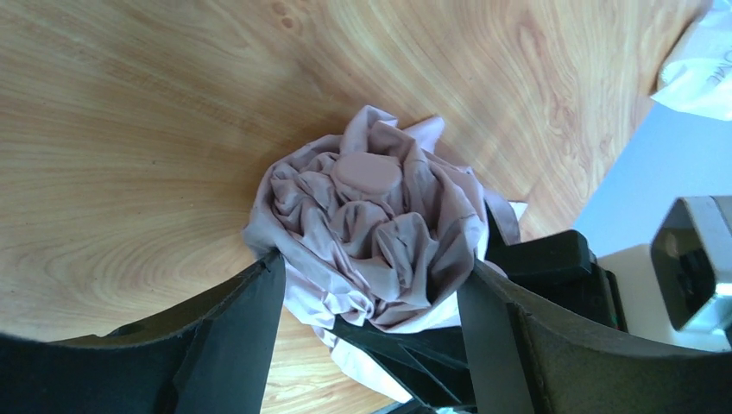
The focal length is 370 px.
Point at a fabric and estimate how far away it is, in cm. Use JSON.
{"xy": [369, 213], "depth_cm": 12.7}
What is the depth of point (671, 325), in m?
0.156
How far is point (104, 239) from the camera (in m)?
0.119
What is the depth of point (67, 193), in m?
0.106
